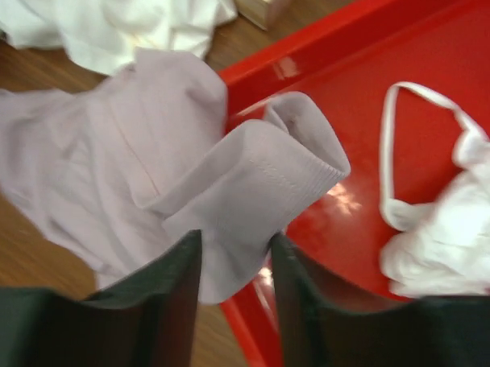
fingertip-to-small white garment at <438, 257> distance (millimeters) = 205
